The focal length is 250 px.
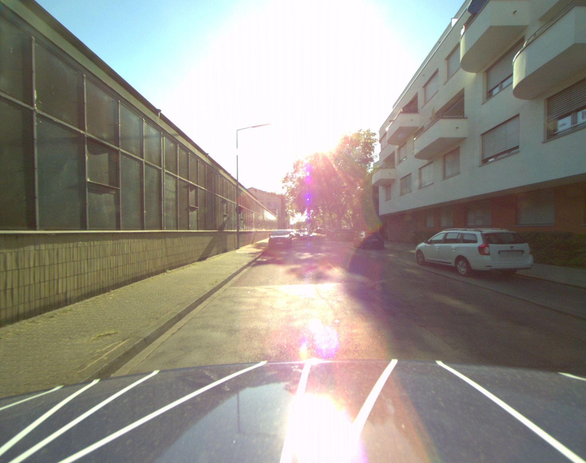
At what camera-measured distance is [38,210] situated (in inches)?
177

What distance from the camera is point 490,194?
41.9ft

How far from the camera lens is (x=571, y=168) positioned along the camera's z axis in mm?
7556

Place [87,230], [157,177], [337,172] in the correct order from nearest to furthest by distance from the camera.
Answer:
[87,230]
[157,177]
[337,172]

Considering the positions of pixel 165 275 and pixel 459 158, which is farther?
pixel 459 158

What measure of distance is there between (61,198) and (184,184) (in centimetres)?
517

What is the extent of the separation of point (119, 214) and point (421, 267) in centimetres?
1002

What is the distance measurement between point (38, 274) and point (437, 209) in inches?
832

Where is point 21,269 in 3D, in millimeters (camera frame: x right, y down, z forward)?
(-3999, 565, 4030)

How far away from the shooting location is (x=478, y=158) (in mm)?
11893

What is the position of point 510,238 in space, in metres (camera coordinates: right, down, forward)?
(6.34, 0.20, 6.95)

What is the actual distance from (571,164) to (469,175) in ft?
17.0

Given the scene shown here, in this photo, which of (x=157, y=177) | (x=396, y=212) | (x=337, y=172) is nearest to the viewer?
(x=157, y=177)

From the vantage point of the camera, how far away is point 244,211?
838 inches

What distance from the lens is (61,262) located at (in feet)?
15.3

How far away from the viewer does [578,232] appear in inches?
315

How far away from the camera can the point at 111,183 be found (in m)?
6.13

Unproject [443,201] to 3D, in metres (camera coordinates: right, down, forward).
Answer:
(9.99, -2.00, 16.10)

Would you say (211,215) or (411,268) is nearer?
(411,268)

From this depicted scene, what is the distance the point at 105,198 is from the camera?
5.89m

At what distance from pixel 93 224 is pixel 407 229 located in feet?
81.0

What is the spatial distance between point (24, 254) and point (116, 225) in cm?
219

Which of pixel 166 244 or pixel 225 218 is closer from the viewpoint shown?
pixel 166 244
